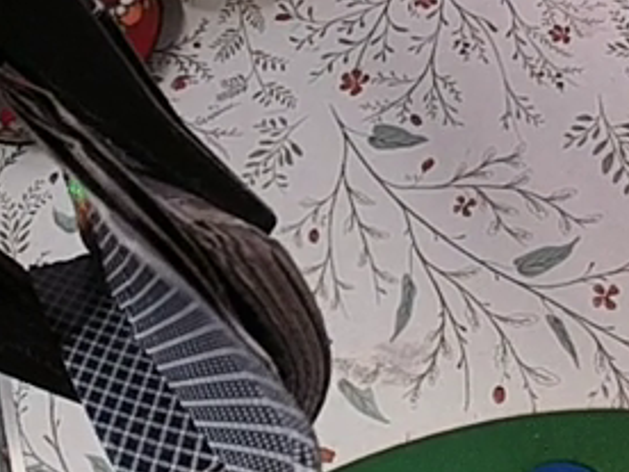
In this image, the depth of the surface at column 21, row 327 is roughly 14.7cm.
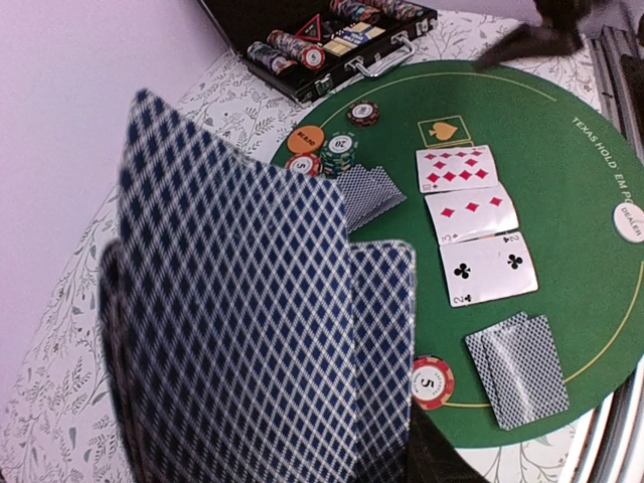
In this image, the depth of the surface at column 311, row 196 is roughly 7.3cm.
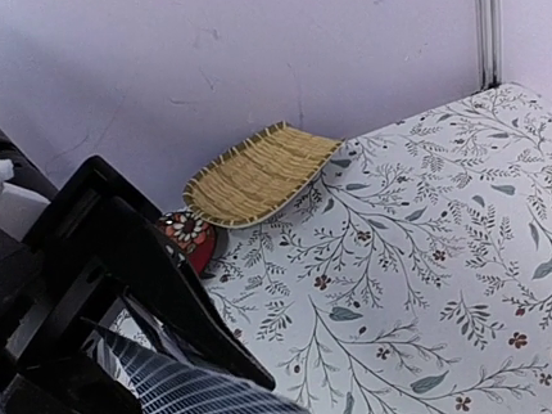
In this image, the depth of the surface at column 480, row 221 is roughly 44.9cm.
